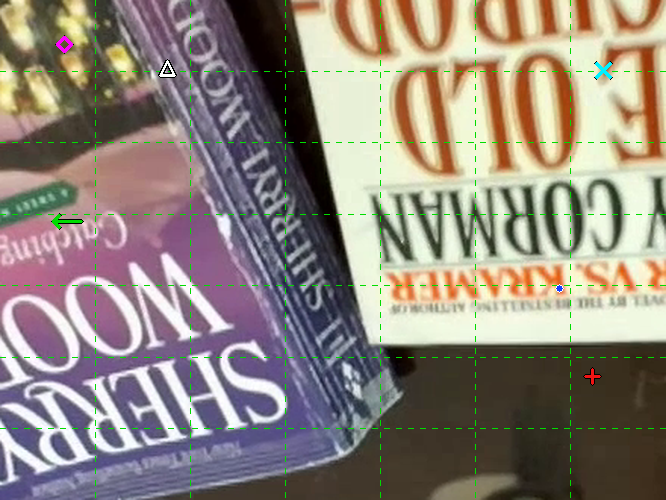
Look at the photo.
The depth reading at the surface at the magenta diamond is 22cm.
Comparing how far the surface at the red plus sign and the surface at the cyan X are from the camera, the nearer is the surface at the cyan X.
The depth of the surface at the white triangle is 22cm.
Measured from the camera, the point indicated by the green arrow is 24cm away.
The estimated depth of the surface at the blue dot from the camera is 22cm.
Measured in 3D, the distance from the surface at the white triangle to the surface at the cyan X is 8cm.
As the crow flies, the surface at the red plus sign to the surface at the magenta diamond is 13cm.
